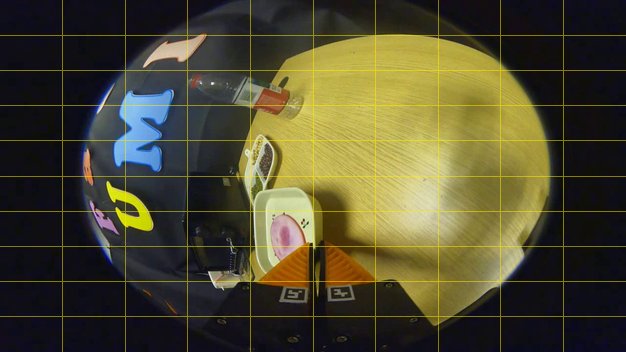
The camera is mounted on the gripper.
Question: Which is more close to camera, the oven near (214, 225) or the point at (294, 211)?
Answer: Of the oven near (214, 225) and the point at (294, 211), the camera is closer to the point at (294, 211).

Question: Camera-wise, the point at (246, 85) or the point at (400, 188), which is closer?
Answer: Of the point at (246, 85) and the point at (400, 188), nearest the camera position is the point at (400, 188).

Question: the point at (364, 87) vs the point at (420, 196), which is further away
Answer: Of the point at (364, 87) and the point at (420, 196), the one sitting further away is the point at (364, 87).

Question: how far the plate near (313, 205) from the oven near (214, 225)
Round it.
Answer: Measured in 3D, the distance from the plate near (313, 205) to the oven near (214, 225) is 30 centimetres.

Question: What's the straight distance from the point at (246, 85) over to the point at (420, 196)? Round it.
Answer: The point at (246, 85) and the point at (420, 196) sit about 28 centimetres from each other.

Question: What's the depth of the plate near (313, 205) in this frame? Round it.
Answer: In this image, the depth of the plate near (313, 205) is roughly 14 centimetres.

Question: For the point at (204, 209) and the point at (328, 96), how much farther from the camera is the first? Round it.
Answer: The additional distance from the camera to the point at (204, 209), beyond the point at (328, 96), is 10 centimetres.

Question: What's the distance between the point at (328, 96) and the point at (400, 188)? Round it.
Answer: From the point at (328, 96) to the point at (400, 188) it is 18 centimetres.

